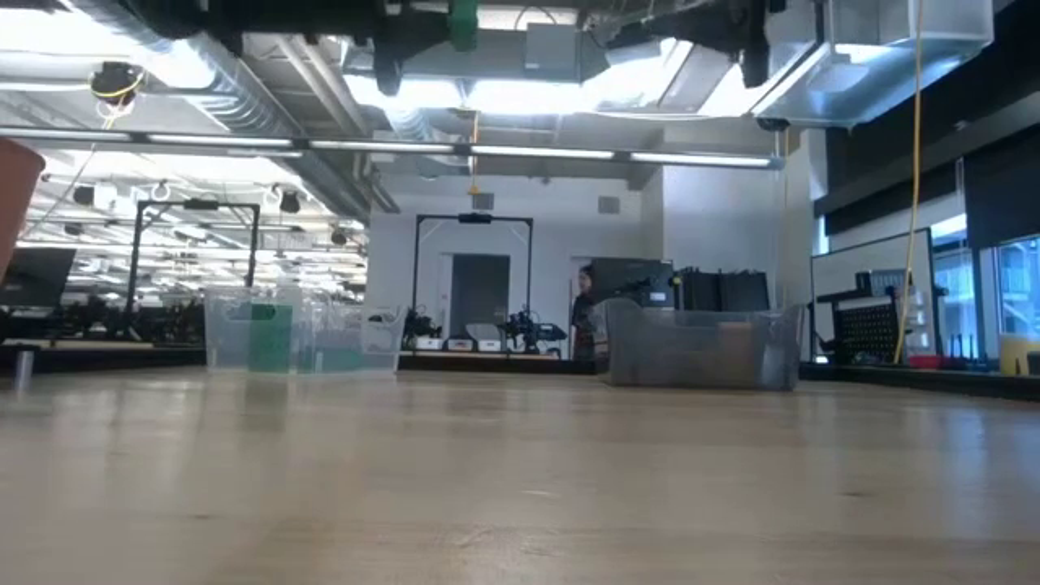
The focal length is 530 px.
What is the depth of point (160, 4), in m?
0.41
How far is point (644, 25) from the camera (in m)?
0.44
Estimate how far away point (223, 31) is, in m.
0.43
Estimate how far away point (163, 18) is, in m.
0.43
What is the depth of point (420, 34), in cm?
46.5
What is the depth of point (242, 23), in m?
0.44
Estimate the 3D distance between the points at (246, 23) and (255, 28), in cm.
0.8
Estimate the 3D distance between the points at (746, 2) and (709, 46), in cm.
4.0
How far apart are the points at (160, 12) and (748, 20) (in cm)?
47.0
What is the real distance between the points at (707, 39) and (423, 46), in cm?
24.3
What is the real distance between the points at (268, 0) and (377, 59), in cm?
10.1
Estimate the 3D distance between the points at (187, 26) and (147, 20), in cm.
3.4
